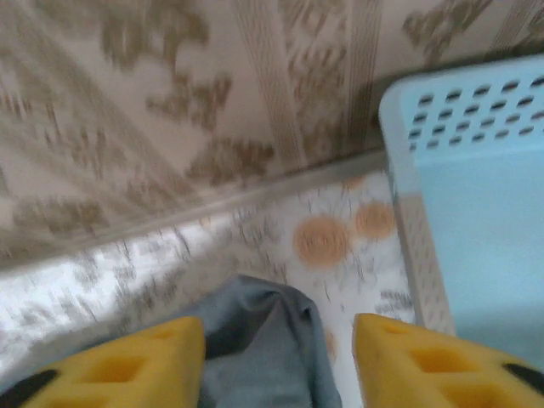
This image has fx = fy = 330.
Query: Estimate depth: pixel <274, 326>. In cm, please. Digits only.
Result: 20.2
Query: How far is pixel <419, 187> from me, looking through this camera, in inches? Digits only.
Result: 6.1
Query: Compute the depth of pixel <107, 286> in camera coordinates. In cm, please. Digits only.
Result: 25.3
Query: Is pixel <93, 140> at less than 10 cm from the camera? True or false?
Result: false
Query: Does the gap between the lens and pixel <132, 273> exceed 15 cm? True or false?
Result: true
